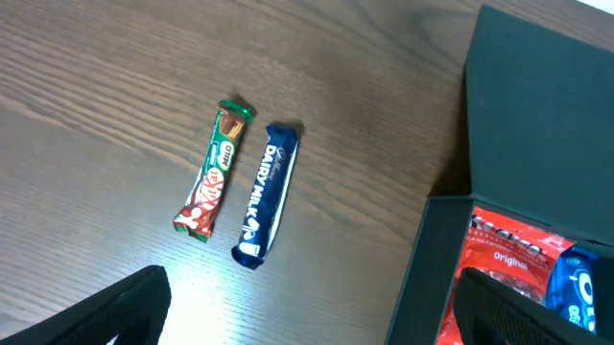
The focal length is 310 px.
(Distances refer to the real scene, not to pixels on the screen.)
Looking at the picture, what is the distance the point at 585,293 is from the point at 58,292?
52.4cm

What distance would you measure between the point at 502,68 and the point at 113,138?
43.9cm

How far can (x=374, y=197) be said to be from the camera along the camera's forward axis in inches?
13.39

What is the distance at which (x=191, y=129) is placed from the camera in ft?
1.08

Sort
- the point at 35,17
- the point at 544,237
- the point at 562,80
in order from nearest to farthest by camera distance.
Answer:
the point at 544,237 < the point at 35,17 < the point at 562,80

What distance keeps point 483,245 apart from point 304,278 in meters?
0.18

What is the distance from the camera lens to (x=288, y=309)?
324 mm

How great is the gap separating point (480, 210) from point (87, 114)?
1.338ft

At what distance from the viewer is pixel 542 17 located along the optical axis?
1.228 ft

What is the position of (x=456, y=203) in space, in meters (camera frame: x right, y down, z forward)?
(0.138, 0.029, 0.292)

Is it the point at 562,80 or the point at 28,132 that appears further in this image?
the point at 562,80

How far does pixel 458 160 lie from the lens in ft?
1.15

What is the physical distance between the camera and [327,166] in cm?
33.9

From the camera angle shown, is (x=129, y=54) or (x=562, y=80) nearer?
(x=129, y=54)

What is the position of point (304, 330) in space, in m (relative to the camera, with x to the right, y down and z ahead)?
(-0.005, 0.164, 0.324)

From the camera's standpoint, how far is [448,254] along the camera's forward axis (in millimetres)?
277

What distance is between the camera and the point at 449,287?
259mm
